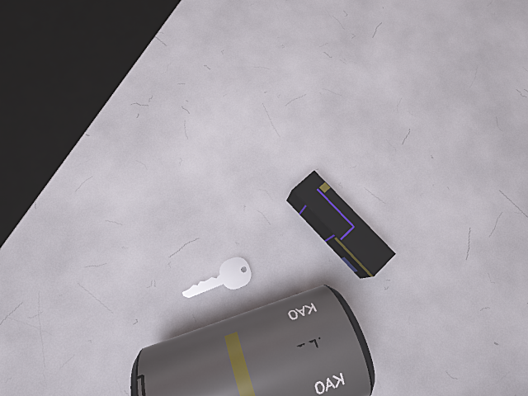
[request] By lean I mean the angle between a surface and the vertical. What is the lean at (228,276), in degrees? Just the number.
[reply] 90
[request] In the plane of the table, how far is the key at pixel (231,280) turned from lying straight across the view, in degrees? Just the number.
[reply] 22
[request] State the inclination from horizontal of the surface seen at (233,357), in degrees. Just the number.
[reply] 27
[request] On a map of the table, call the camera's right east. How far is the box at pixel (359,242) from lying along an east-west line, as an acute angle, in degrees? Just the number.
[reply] 47
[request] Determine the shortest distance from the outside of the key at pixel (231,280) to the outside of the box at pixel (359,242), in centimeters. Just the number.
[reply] 5
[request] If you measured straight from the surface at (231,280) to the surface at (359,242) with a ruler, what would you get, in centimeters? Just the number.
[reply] 9
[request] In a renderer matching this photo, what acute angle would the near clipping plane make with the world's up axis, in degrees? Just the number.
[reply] 74
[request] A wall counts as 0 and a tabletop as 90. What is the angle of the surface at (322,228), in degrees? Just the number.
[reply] 1
